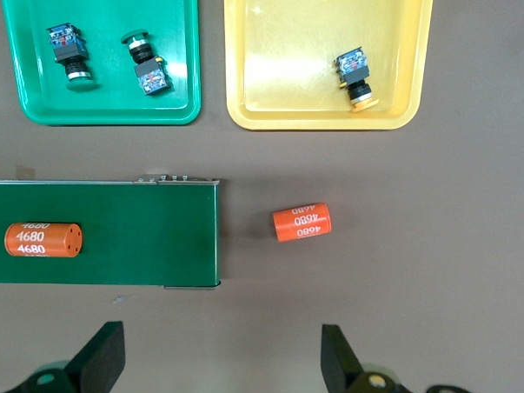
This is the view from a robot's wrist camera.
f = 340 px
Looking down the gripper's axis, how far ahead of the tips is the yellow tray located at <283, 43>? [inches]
13.0 inches
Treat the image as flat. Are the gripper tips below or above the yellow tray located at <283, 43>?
below
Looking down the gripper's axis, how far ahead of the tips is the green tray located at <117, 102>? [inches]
13.7 inches
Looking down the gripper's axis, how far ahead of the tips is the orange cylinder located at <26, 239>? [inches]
11.2 inches
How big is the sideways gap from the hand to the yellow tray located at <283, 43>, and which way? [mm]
right: 63 millimetres
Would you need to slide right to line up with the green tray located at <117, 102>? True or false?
false
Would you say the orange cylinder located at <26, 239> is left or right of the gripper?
left
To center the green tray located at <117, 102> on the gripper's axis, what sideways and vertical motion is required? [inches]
left: 6.9 inches / up: 7.0 inches
